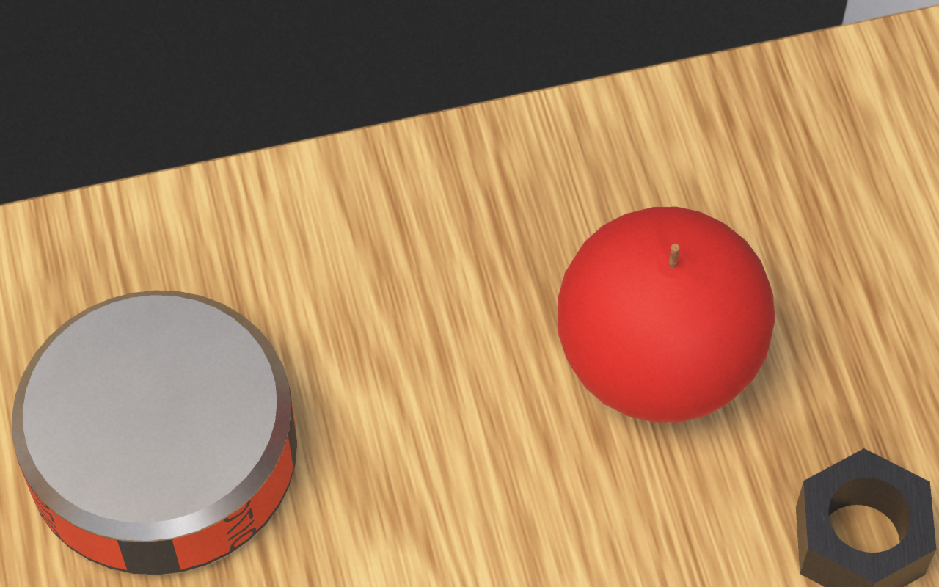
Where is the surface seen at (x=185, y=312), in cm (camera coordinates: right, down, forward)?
(-8.8, 0.6, 72.8)

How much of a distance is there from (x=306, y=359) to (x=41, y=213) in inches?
4.17

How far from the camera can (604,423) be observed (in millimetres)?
748

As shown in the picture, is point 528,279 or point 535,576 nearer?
point 535,576

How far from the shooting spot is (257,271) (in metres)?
0.776

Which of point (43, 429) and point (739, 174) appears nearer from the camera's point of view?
point (43, 429)

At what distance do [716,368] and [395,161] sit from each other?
15.0 centimetres

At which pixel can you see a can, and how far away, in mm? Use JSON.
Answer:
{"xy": [155, 432], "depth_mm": 708}

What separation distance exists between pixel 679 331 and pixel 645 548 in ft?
0.241

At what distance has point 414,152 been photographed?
798 mm

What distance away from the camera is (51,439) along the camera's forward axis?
27.84 inches

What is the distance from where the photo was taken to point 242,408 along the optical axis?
71.2cm

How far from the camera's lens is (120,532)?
0.695 m

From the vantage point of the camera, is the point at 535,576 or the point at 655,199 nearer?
the point at 535,576

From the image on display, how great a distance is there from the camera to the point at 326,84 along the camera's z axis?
1.217 meters

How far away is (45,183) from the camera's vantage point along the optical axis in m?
1.230

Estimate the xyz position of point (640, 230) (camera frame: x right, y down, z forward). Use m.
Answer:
(0.052, -0.019, 0.714)

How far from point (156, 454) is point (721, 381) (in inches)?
6.74
